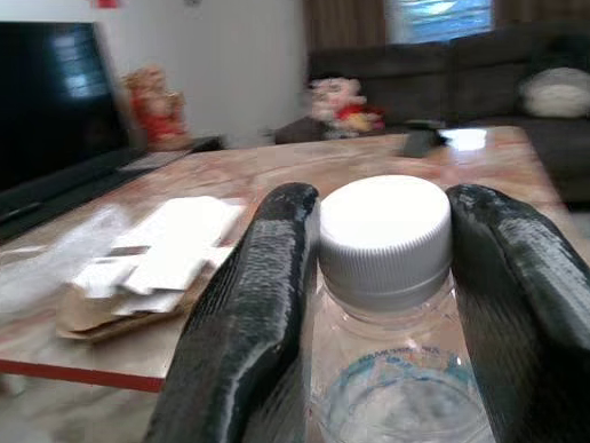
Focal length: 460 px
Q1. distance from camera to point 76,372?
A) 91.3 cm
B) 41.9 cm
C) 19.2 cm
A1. B

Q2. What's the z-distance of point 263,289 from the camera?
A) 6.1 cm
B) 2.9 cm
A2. A

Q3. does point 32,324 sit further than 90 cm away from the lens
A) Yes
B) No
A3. B

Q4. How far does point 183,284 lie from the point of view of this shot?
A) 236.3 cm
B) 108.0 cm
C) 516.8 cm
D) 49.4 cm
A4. D

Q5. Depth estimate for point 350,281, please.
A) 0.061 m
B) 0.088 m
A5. B

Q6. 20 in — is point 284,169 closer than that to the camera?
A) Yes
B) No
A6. B

